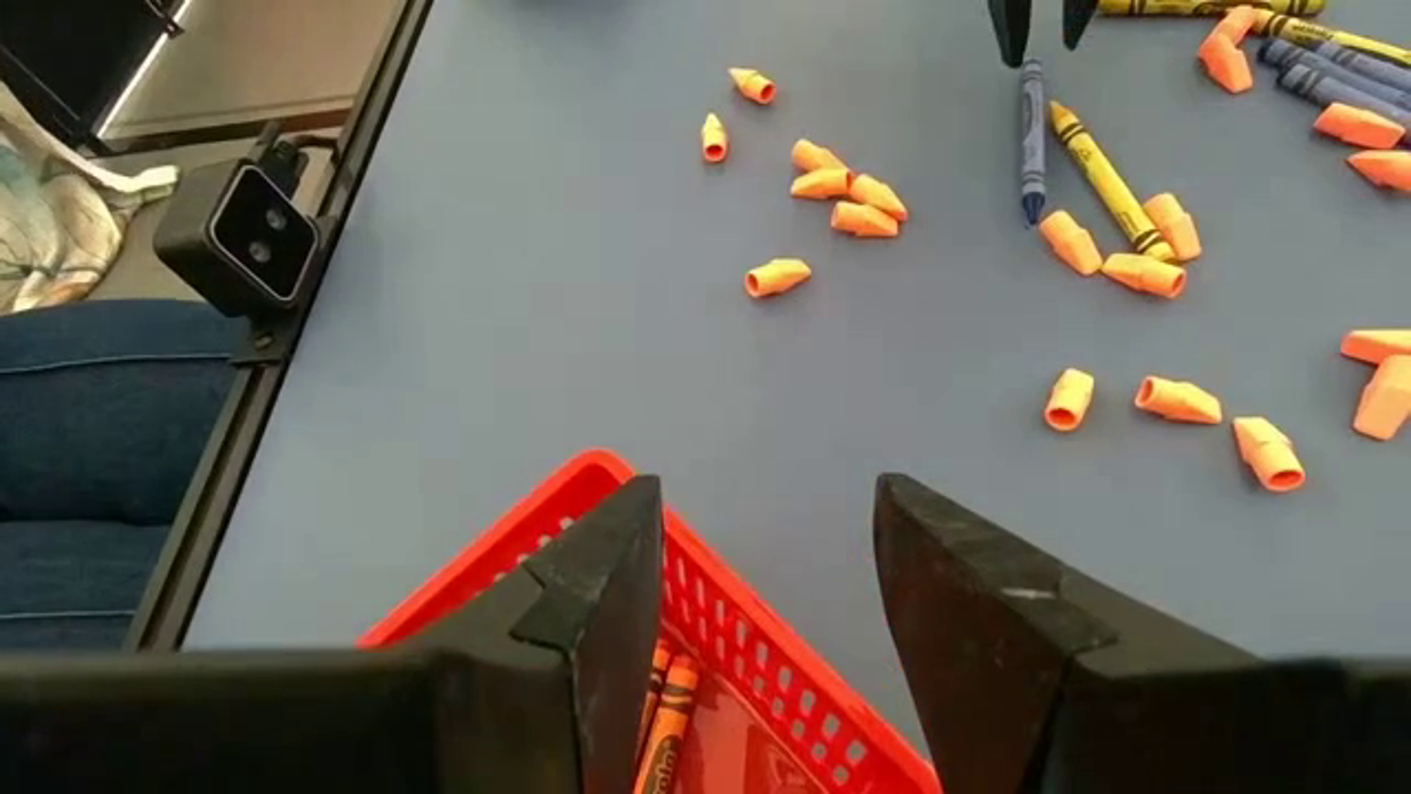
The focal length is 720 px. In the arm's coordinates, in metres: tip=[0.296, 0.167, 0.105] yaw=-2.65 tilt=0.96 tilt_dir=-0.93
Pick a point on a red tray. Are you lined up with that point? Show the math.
Red tray: pixel (785, 737)
Spot straight below the gripper: (803, 617)
Error right in the image ≈ -0.010 m
Error up in the image ≈ -0.016 m
Image right, in the arm's axes = (cos(yaw), sin(yaw)) = (cos(-2.65), sin(-2.65)) = (-0.882, -0.472)
Image up, in the arm's axes = (-sin(yaw), cos(yaw)) = (0.472, -0.882)
Move = error right · image right + error up · image up = -0.010 · (-0.882, -0.472) + (-0.016) · (0.472, -0.882) = (0.001, 0.019) m
Target = tip + move = (0.296, 0.167) + (0.001, 0.019) = (0.297, 0.186) m
Distance to move = √(0.001² + 0.019²) = 0.019 m
Lined up (within 0.02 m)? 0.019 < 0.02, so yes
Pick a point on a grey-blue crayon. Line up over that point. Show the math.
Grey-blue crayon: pixel (1030, 73)
Spot straight below the gripper: (803, 617)
Error right in the image ≈ 0.112 m
Error up in the image ≈ 0.245 m
Image right, in the arm's axes = (cos(yaw), sin(yaw)) = (cos(-2.65), sin(-2.65)) = (-0.882, -0.472)
Image up, in the arm's axes = (-sin(yaw), cos(yaw)) = (0.472, -0.882)
Move = error right · image right + error up · image up = 0.112 · (-0.882, -0.472) + 0.245 · (0.472, -0.882) = (0.017, -0.269) m
Target = tip + move = (0.296, 0.167) + (0.017, -0.269) = (0.313, -0.102) m
Distance to move = √(0.017² + (-0.269)²) = 0.270 m
Lined up already (within 0.02 m)? 0.270 ≥ 0.02, so no
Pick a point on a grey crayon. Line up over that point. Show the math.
Grey crayon: pixel (1345, 56)
Spot straight below the gripper: (803, 617)
Error right in the image ≈ 0.224 m
Error up in the image ≈ 0.223 m
Image right, in the arm's axes = (cos(yaw), sin(yaw)) = (cos(-2.65), sin(-2.65)) = (-0.882, -0.472)
Image up, in the arm's axes = (-sin(yaw), cos(yaw)) = (0.472, -0.882)
Move = error right · image right + error up · image up = 0.224 · (-0.882, -0.472) + 0.223 · (0.472, -0.882) = (-0.092, -0.302) m
Target = tip + move = (0.296, 0.167) + (-0.092, -0.302) = (0.204, -0.135) m
Distance to move = √((-0.092)² + (-0.302)²) = 0.316 m
Lined up already (within 0.02 m)? 0.316 ≥ 0.02, so no
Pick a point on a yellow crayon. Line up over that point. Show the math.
Yellow crayon: pixel (1114, 195)
Spot straight below the gripper: (803, 617)
Error right in the image ≈ 0.121 m
Error up in the image ≈ 0.163 m
Image right, in the arm's axes = (cos(yaw), sin(yaw)) = (cos(-2.65), sin(-2.65)) = (-0.882, -0.472)
Image up, in the arm's axes = (-sin(yaw), cos(yaw)) = (0.472, -0.882)
Move = error right · image right + error up · image up = 0.121 · (-0.882, -0.472) + 0.163 · (0.472, -0.882) = (-0.030, -0.201) m
Target = tip + move = (0.296, 0.167) + (-0.030, -0.201) = (0.266, -0.034) m
Distance to move = √((-0.030)² + (-0.201)²) = 0.203 m
Lined up already (within 0.02 m)? 0.203 ≥ 0.02, so no
